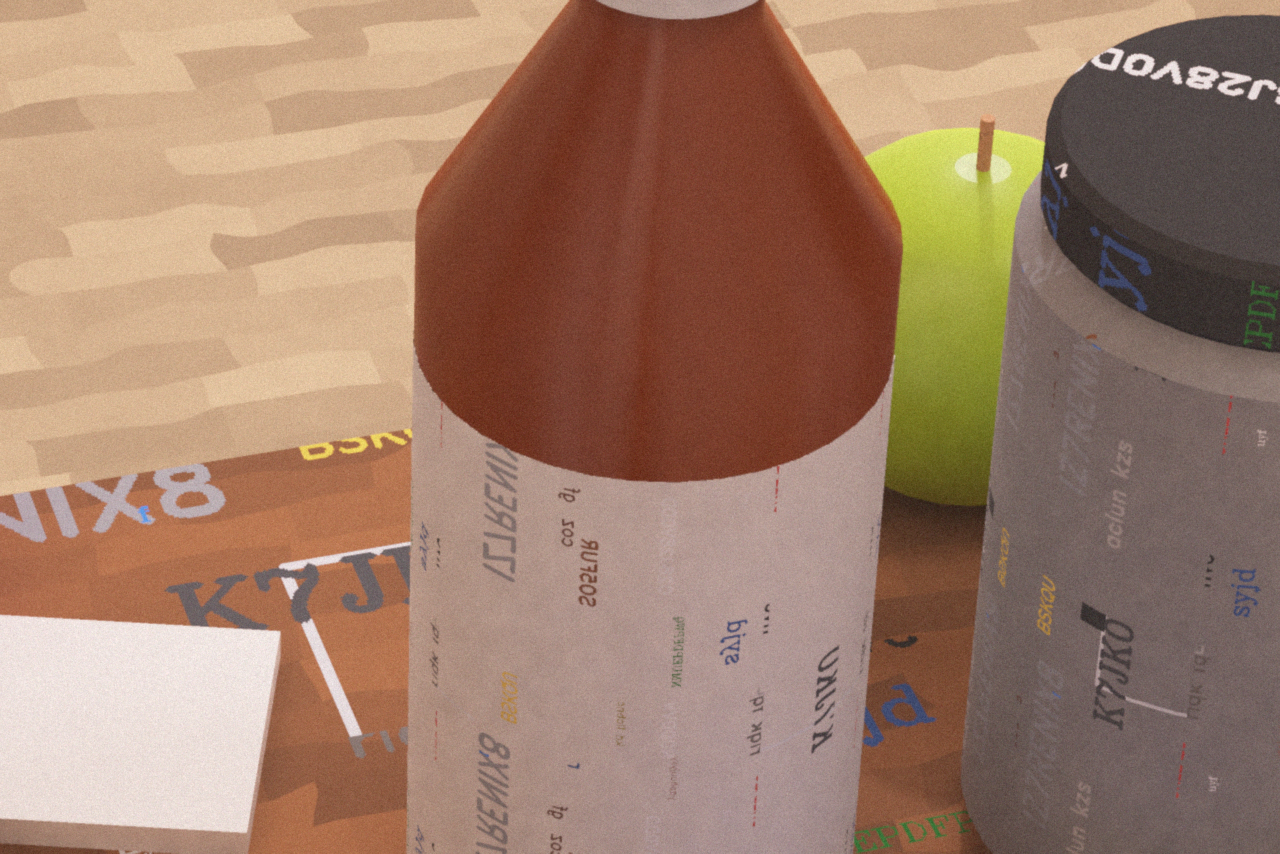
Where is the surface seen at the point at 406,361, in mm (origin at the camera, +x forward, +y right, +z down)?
(2306, -109, -31)

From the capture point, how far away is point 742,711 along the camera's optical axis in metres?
0.710

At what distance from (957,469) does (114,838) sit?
16.0 cm

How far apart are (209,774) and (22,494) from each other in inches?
3.48

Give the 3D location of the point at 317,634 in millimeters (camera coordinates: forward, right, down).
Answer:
(830, -54, 35)

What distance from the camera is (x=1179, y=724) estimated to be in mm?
741

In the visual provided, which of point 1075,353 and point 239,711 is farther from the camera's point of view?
point 239,711

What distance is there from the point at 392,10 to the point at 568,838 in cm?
185.9

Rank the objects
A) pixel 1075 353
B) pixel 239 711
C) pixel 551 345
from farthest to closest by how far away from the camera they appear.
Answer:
pixel 239 711 > pixel 1075 353 > pixel 551 345

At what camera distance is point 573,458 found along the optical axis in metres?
0.681

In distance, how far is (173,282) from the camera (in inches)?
92.56

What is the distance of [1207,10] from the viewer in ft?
8.488

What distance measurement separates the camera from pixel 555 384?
0.675m

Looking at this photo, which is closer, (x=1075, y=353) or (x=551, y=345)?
(x=551, y=345)

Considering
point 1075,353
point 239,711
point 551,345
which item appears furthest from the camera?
point 239,711

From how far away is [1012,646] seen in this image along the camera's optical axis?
75.8cm

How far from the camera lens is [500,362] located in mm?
679

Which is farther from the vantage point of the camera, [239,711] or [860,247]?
[239,711]

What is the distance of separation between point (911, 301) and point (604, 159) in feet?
0.550

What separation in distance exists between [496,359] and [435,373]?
0.058ft

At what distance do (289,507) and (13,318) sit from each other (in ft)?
4.869

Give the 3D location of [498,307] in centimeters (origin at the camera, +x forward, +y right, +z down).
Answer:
(67.6, -1.9, -1.6)

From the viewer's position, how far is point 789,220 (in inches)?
26.53
